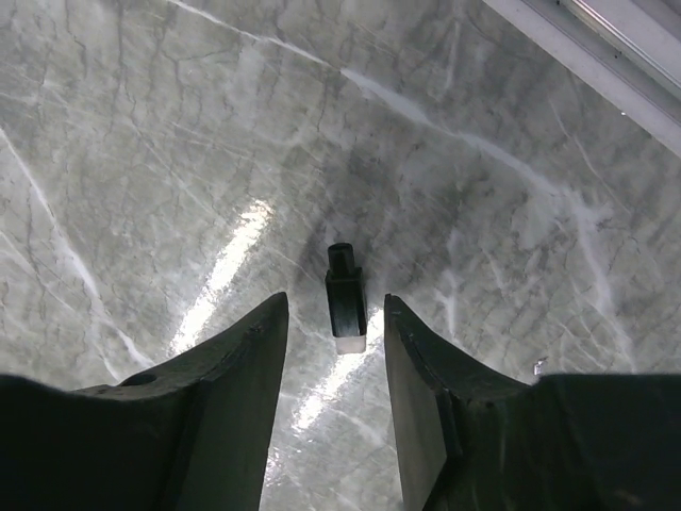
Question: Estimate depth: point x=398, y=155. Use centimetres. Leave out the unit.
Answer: 14.2

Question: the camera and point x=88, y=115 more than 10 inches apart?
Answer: no

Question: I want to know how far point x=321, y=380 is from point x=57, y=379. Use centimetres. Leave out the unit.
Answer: 11.8

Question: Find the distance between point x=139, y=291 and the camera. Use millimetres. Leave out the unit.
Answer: 165

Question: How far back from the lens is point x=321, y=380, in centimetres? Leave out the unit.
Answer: 17.4

